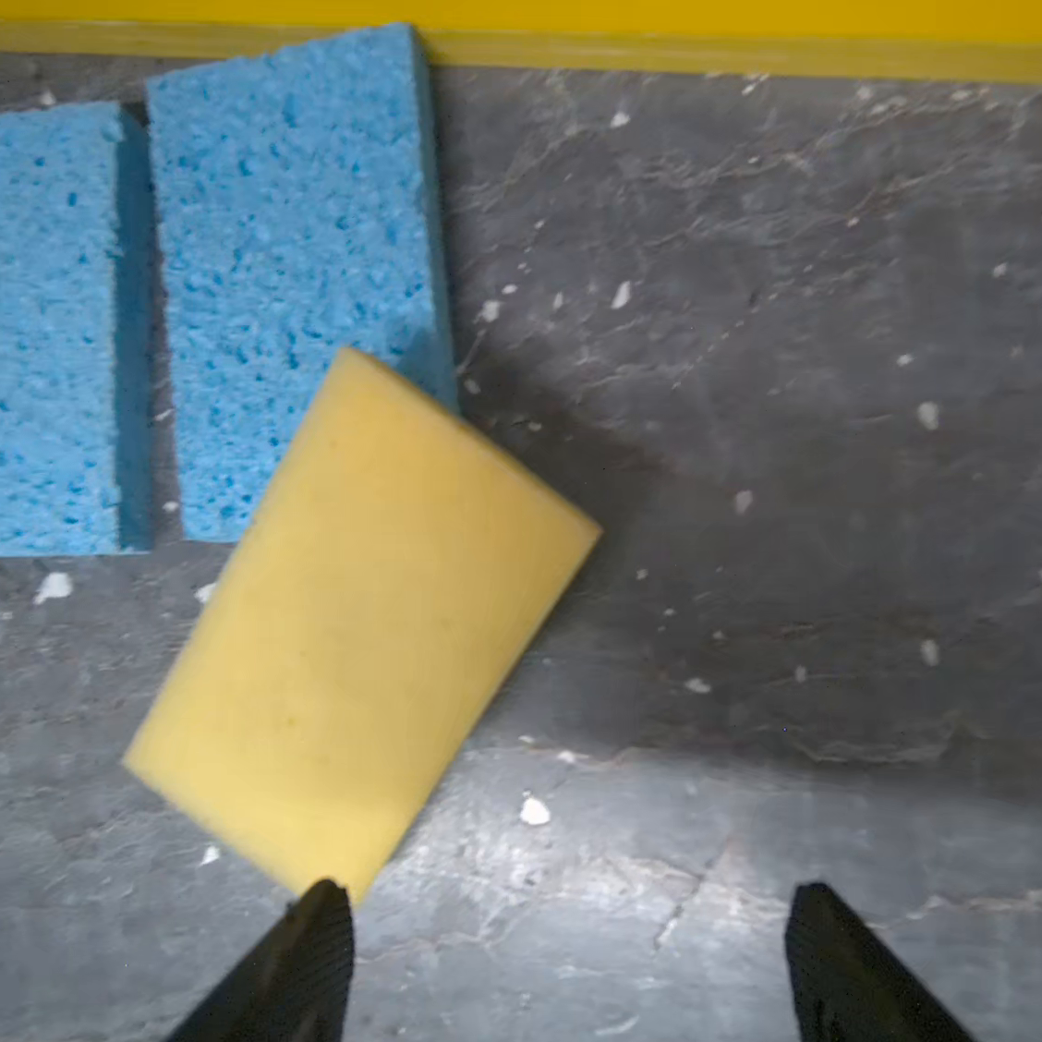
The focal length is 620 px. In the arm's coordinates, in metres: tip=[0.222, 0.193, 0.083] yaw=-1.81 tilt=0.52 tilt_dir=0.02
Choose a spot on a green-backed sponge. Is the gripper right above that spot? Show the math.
Green-backed sponge: pixel (357, 624)
Where the gripper would land: (605, 764)
Offset right in the image: about -0.054 m
Offset up in the image: about 0.037 m
Image right, in the arm's axes = (cos(yaw), sin(yaw)) = (cos(-1.81), sin(-1.81)) = (-0.237, -0.972)
Image up, in the arm's axes = (-sin(yaw), cos(yaw)) = (0.972, -0.237)
Move = offset right * image right + offset up * image up = -0.054 * (-0.237, -0.972) + 0.037 * (0.972, -0.237) = (0.049, 0.044) m
Target = tip + move = (0.222, 0.193) + (0.049, 0.044) = (0.271, 0.237) m
Length of the move = sqrt(0.049^2 + 0.044^2) = 0.066 m
Lined up (within 0.02 m)? 0.066 >= 0.02, so no
